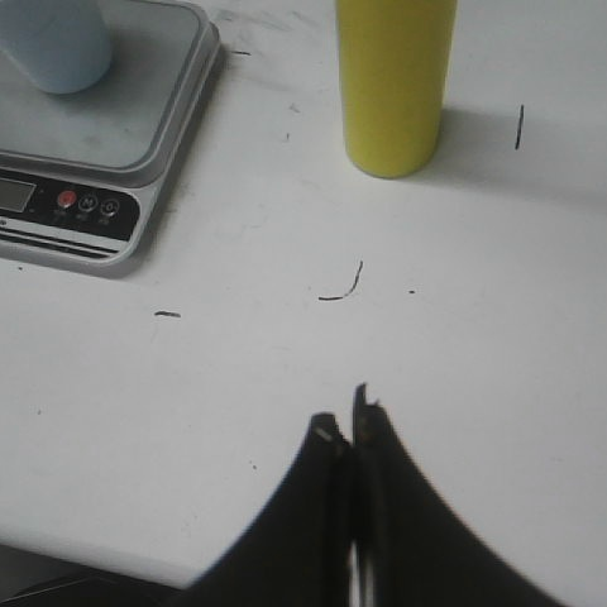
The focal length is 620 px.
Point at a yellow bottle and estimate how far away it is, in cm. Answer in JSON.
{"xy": [395, 41], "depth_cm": 30.3}
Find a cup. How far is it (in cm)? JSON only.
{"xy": [55, 38], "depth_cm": 35.6}
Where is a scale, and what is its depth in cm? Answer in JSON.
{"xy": [55, 177], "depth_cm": 39.8}
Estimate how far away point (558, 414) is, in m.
0.338
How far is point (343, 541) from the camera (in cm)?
8.2
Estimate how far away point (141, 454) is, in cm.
34.1
